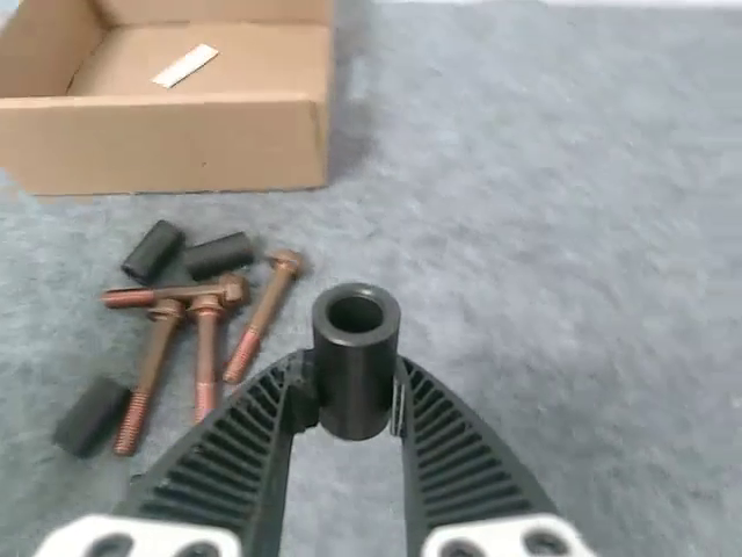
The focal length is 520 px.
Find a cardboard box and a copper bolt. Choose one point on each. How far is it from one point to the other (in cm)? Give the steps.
Cardboard box: at (88, 127), depth ≈ 27.2 cm
Copper bolt: at (166, 313), depth ≈ 25.7 cm
Offset in the image plane ≈ 10.7 cm
Depth offset = 27.2 - 25.7 = 1.5 cm
Total distance = √(offset in the image plane² + depth offset²) = √(10.7² + 1.5²) = 10.8 cm
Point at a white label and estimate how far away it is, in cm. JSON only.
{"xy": [183, 66], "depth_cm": 38.5}
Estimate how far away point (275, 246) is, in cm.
29.8
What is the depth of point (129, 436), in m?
0.233
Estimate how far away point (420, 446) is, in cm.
9.8
